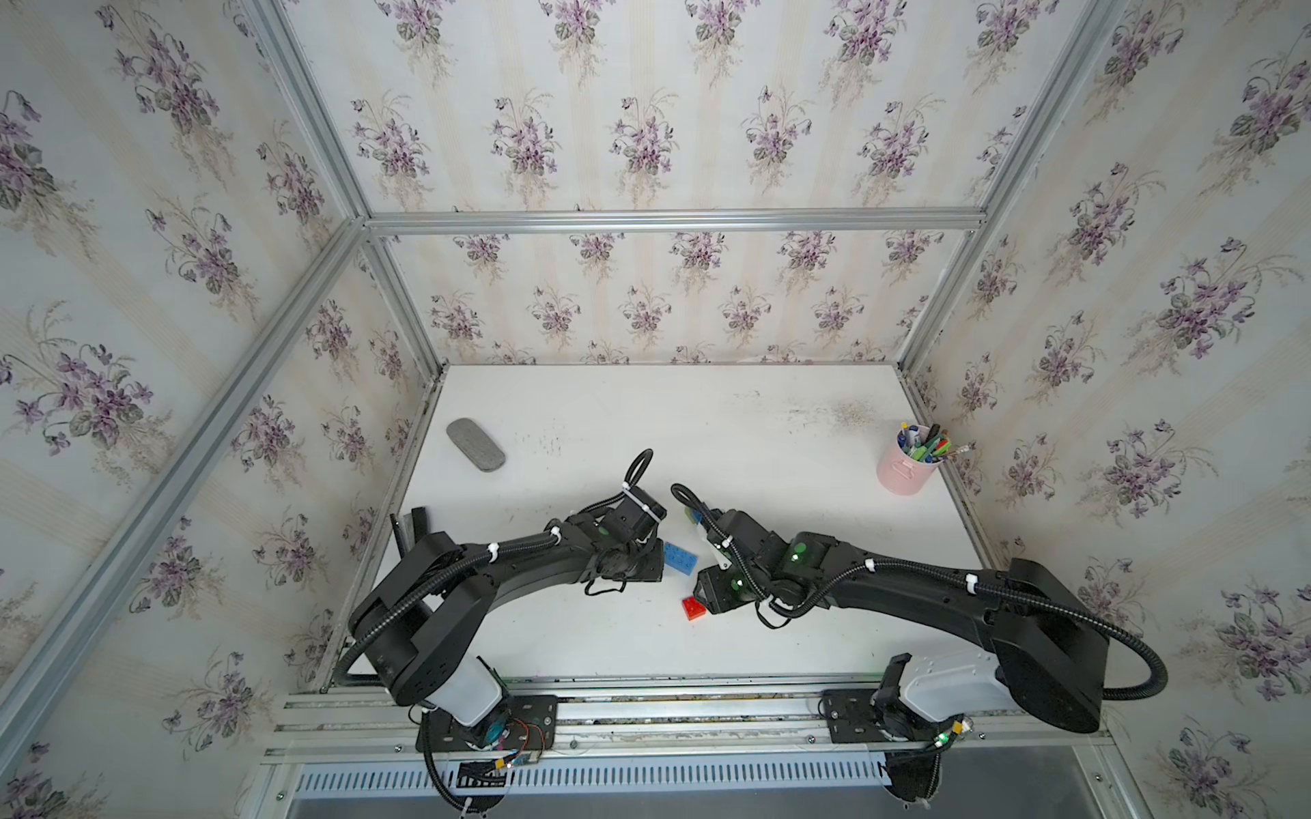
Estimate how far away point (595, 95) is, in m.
0.832
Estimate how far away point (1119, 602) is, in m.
0.730
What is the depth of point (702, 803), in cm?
69.2
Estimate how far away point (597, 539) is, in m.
0.639
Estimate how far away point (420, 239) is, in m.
0.998
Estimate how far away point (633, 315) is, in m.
1.161
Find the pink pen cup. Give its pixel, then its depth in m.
(899, 472), 0.945 m
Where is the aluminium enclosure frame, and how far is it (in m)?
(125, 562), 0.504 m
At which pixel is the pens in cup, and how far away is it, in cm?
(915, 441), 96.3 cm
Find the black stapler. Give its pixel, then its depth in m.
(410, 529), 0.914 m
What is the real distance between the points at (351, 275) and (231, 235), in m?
0.283
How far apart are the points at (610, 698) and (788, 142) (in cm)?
98.2
